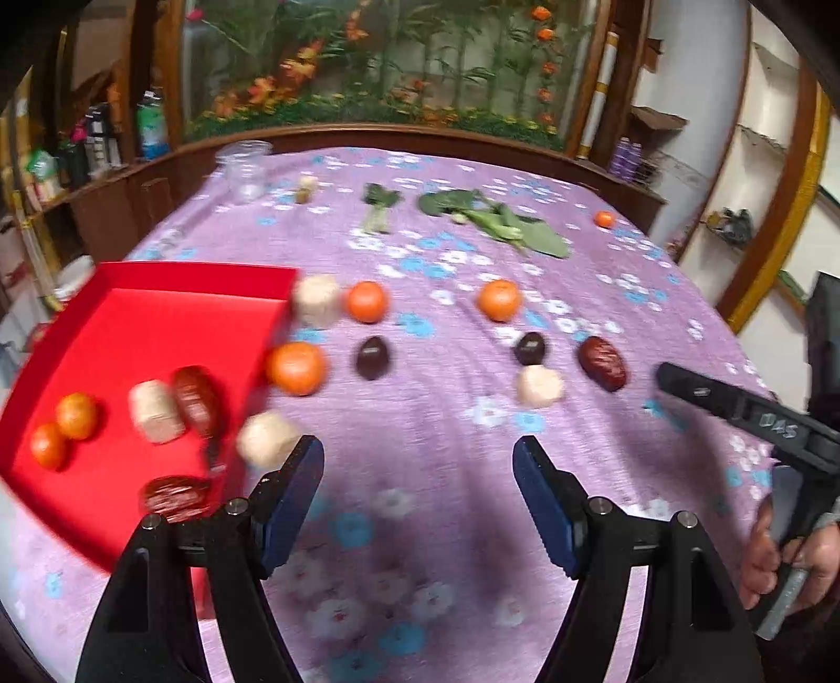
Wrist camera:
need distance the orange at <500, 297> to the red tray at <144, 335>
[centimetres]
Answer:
29.7 cm
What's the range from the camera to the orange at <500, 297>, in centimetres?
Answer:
25.0 cm
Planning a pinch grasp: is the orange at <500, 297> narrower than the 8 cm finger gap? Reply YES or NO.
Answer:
YES
